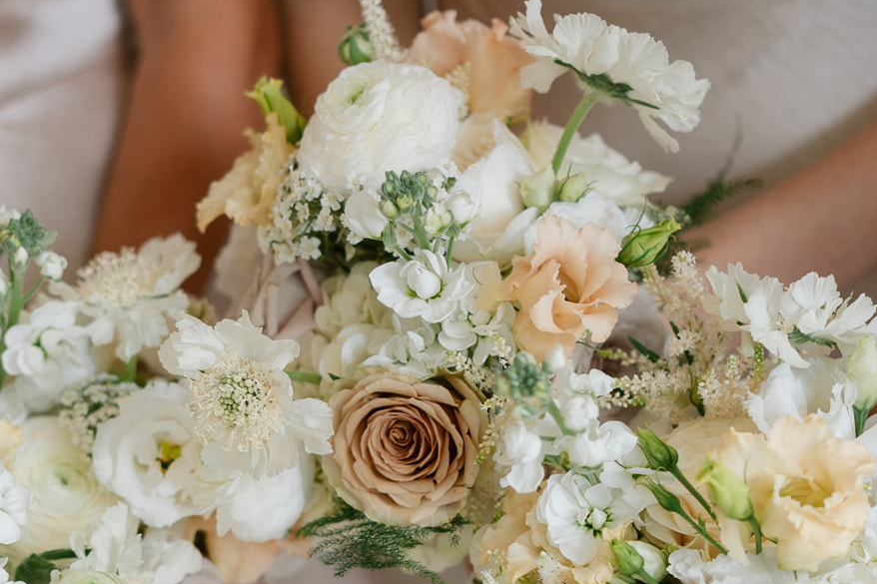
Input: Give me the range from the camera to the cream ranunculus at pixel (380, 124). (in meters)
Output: Maybe 0.453 m.
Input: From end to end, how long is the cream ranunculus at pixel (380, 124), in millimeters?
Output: About 66 mm, I think.
